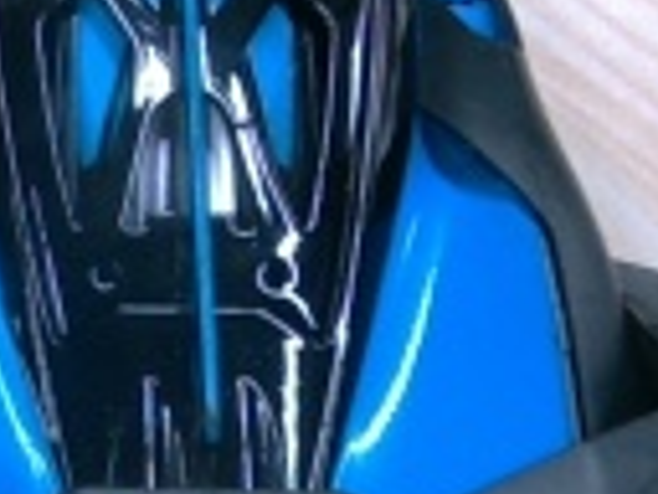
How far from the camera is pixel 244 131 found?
0.254ft

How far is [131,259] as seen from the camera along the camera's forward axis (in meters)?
0.07

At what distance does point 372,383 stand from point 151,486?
1.6 cm

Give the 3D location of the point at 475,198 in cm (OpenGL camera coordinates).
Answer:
(0.9, 0.3, -8.2)

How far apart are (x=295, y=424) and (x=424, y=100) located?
0.087 ft

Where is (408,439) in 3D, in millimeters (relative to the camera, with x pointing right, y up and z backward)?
(5, -12, -73)

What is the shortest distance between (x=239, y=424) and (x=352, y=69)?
1.07 inches

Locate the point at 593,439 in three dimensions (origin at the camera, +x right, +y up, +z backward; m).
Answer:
(0.015, -0.012, -0.073)

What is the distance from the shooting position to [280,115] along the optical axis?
7.9cm

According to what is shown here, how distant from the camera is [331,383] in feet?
0.24

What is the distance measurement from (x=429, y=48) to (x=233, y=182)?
0.066 ft

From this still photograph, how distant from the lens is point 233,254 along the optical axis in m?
0.07

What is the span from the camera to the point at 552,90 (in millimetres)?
137

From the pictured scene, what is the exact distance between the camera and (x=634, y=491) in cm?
7.1

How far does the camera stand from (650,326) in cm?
8.5

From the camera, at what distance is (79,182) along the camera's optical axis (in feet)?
0.24
